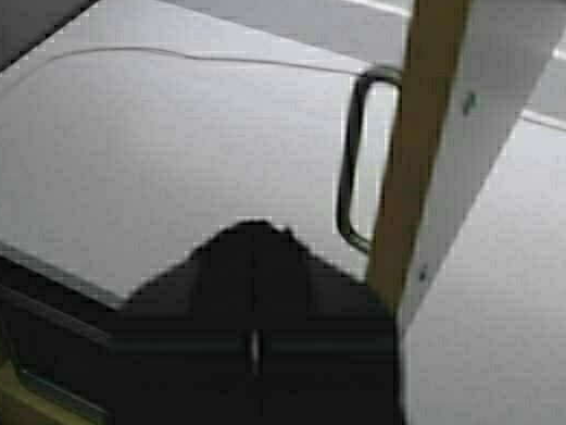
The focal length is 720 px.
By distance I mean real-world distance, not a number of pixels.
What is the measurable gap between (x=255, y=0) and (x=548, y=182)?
1.676 feet

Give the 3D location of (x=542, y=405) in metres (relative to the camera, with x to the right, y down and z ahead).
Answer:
(0.255, 0.191, 0.714)

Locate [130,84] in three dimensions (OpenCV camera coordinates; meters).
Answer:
(-0.222, -0.187, 1.052)

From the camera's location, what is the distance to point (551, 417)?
70.5cm

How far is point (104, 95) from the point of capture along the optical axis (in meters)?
1.035

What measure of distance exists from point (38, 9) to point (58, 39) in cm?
5.9

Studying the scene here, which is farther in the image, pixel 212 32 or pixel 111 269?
pixel 212 32

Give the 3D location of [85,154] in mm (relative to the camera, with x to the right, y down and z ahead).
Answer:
(-260, -76, 943)

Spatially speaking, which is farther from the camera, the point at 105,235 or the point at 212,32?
the point at 212,32

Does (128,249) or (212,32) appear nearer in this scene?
(128,249)

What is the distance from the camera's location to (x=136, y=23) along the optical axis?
1.166 metres

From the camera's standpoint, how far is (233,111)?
39.94 inches

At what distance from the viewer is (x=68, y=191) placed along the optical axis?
89.6 cm

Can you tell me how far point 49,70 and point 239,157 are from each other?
1.142ft

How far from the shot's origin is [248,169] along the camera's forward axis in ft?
3.061

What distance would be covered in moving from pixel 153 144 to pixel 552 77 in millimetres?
541

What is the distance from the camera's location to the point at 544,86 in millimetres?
990

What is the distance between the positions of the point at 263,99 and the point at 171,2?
0.981 ft

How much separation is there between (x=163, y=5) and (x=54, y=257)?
0.552 meters

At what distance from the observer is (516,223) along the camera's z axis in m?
0.891

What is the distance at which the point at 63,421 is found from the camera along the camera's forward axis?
1.227 metres
